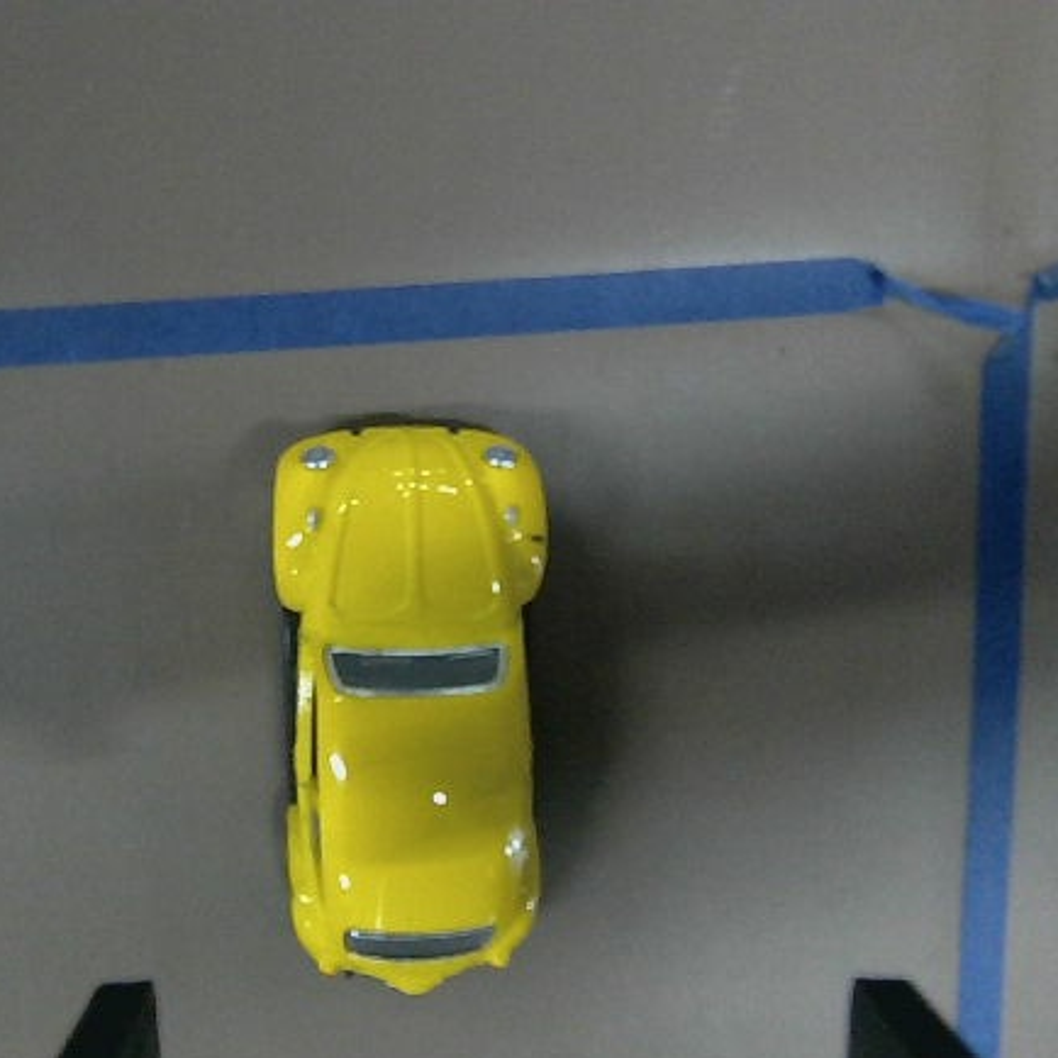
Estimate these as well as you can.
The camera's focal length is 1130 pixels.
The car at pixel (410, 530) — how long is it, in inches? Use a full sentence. The longest side of the car at pixel (410, 530) is approximately 4.1 inches.
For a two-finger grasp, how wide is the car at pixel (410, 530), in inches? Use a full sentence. A grasp on the car at pixel (410, 530) requires a jaw opening of about 1.7 inches.
